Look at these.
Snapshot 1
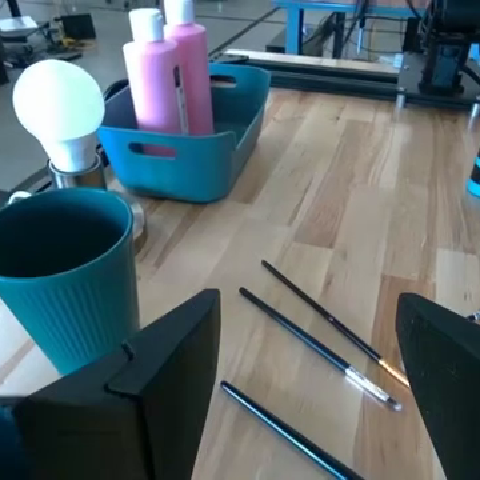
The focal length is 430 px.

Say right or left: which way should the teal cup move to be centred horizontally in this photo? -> right
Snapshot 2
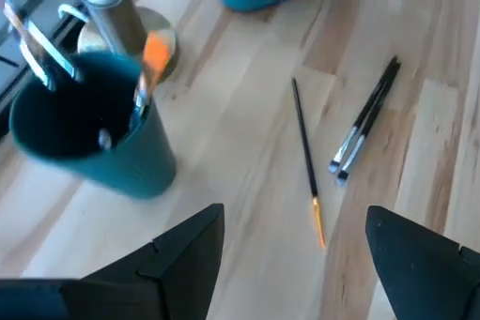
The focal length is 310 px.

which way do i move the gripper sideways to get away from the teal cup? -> right
